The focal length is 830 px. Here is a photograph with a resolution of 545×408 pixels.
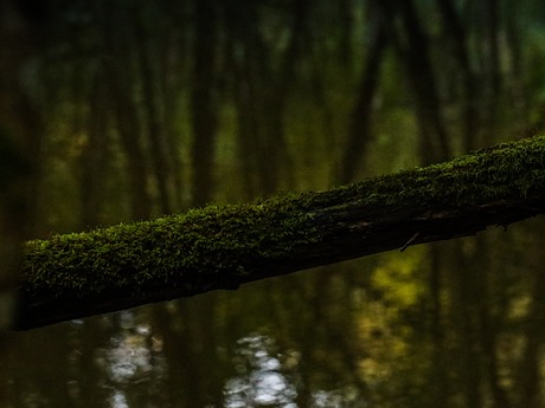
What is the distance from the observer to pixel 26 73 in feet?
7.26

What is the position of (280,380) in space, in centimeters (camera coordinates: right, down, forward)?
(5, 115, 544)

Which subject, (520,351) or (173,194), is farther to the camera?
(173,194)

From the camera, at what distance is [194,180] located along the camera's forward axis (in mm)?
9033

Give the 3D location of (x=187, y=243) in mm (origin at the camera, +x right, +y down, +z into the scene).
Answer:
(-335, 155, 3323)

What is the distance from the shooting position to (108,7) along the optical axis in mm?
17723

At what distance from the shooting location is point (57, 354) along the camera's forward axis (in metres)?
5.86

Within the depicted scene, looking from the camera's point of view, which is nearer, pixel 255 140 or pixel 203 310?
pixel 203 310

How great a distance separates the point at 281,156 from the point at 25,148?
754cm

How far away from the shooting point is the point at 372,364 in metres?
5.55

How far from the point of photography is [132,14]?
17064 millimetres

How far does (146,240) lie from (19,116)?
4.17 ft

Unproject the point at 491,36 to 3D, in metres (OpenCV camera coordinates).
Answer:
(3.78, -2.91, 14.28)

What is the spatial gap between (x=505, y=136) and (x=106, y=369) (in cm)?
567

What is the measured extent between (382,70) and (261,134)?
3349 millimetres

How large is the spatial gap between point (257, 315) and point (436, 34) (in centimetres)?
958

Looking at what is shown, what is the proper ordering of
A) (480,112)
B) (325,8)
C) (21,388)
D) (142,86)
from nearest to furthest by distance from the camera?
(21,388)
(480,112)
(142,86)
(325,8)

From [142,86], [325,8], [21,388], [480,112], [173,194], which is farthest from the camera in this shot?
[325,8]

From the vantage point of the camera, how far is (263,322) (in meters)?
6.17

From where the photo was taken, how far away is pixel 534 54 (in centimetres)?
1310

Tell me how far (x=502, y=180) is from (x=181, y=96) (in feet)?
30.1

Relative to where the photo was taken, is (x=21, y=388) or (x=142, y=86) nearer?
(x=21, y=388)

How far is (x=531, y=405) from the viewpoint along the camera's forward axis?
500 centimetres
